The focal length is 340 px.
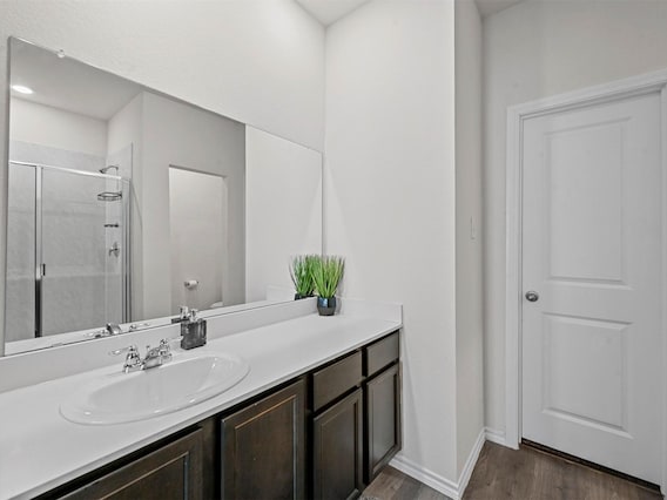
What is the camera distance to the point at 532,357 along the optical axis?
6.99 ft

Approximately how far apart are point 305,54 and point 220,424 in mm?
2115

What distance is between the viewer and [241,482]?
100cm

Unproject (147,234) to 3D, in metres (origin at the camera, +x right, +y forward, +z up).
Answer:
(-0.79, 1.42, 0.07)

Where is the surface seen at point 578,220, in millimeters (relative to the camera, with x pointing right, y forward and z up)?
(1421, 1997, 174)

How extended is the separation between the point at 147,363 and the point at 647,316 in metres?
2.37

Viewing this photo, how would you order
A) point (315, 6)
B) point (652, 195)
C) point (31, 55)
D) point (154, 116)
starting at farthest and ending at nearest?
point (315, 6)
point (652, 195)
point (154, 116)
point (31, 55)

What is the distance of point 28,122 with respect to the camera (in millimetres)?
1097

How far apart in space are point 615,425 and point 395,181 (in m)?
1.81

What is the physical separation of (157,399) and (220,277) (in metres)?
0.67

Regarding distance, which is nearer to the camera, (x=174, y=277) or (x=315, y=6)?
(x=174, y=277)

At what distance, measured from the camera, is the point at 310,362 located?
125cm

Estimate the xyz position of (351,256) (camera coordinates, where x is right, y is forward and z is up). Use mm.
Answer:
(112, 2129, -41)

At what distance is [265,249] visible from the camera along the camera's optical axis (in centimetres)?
198

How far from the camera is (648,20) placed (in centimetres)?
174

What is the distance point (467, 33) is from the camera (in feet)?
6.45

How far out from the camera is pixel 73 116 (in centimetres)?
121

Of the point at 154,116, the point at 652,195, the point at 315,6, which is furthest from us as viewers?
the point at 315,6

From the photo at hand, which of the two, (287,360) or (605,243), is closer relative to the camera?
(287,360)

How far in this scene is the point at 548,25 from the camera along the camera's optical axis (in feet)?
6.68

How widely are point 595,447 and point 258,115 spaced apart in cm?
265

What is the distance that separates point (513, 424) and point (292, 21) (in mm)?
2825

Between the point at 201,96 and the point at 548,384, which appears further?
the point at 548,384
